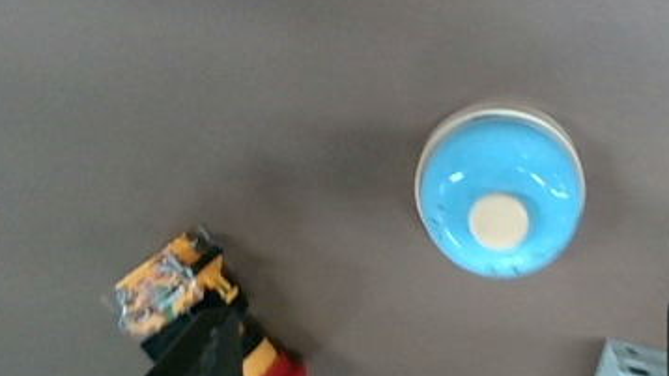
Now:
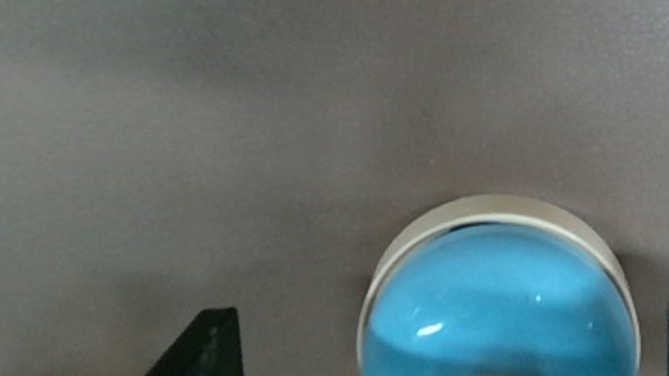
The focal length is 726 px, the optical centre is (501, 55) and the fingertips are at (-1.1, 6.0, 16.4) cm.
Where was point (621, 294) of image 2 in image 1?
[575, 159]
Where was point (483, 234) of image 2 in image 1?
[490, 121]
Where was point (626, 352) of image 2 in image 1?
[576, 185]
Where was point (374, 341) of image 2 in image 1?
[428, 179]
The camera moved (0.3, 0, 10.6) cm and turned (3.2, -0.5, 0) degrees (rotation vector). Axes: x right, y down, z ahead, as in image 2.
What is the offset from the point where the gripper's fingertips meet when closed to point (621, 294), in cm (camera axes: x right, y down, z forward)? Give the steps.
Match in image 1: (575, 159)
Lens distortion: small
Corrected for the turn = (575, 159) rotated by (-3.2, 0.5, 0) degrees = (582, 201)
Parallax in y = 201 - 294 = -93 px
Pixels from centre = 201 - 55 = 146 px
Depth = (focal length * move down - pixels from centre * move ahead) / parallax = (726 * 0 - 146 * 10.6) / (-93) = (0 - 1547.6) / (-93) = -1547.6 / (-93) = 16.6 cm
Right of the camera = (x - centre x) * depth / focal length = (621 - 501) * 16.6 / 726 = 2.7 cm
Down from the camera = (y - centre y) * depth / focal length = (294 - 55) * 16.6 / 726 = 5.5 cm
Offset = (right, down, depth) - fingertips = (2.7, 5.5, 16.6) - (-1.1, 6.0, 16.4) = (3.8, -0.5, 0.2) cm
Would closing now pinch that exact spot? maybe
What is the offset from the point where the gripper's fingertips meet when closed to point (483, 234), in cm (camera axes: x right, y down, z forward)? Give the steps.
Match in image 1: (490, 121)
Lens distortion: small
Corrected for the turn = (490, 121) rotated by (-3.2, 0.5, 0) degrees = (496, 162)
Parallax in y = 162 - 234 = -72 px
Pixels from centre = 162 - 55 = 107 px
Depth = (focal length * move down - pixels from centre * move ahead) / parallax = (726 * 0 - 107 * 10.6) / (-72) = (0 - 1134.2) / (-72) = -1134.2 / (-72) = 15.8 cm
Right of the camera = (x - centre x) * depth / focal length = (483 - 501) * 15.8 / 726 = -0.4 cm
Down from the camera = (y - centre y) * depth / focal length = (234 - 55) * 15.8 / 726 = 3.9 cm
Offset = (right, down, depth) - fingertips = (-0.4, 3.9, 15.8) - (-1.1, 6.0, 16.4) = (0.7, -2.1, -0.6) cm
Would closing now pinch that exact spot? no
